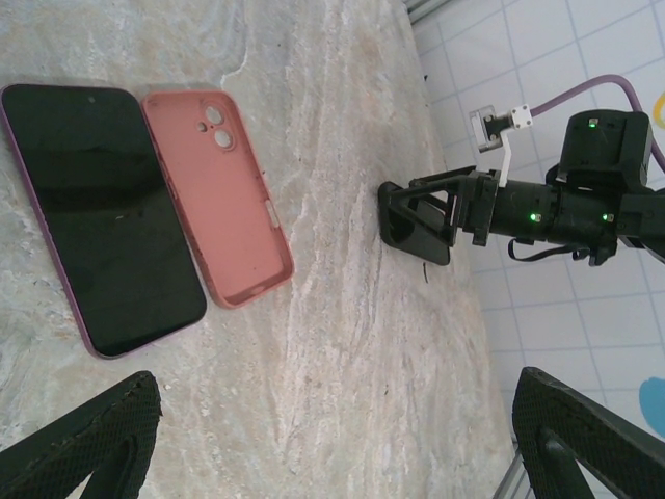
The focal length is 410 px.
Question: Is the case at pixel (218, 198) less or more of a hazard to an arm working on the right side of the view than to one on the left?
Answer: Less

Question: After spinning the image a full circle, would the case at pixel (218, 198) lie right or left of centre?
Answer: Left

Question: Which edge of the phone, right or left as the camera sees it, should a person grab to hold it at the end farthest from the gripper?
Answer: Left

